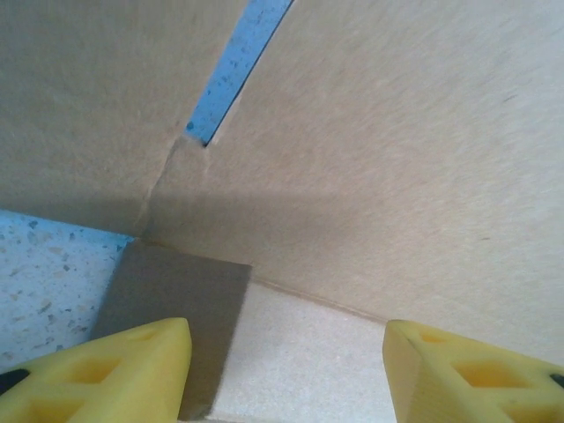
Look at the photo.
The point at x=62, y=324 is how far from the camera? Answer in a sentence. Measured from the camera, the point at x=62, y=324 is 10.5 centimeters away.
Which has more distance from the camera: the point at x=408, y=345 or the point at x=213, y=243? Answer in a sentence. When the point at x=213, y=243 and the point at x=408, y=345 are compared by camera distance, the farther is the point at x=213, y=243.
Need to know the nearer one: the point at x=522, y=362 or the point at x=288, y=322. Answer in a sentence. Between the point at x=288, y=322 and the point at x=522, y=362, the nearer to the camera turns out to be the point at x=522, y=362.
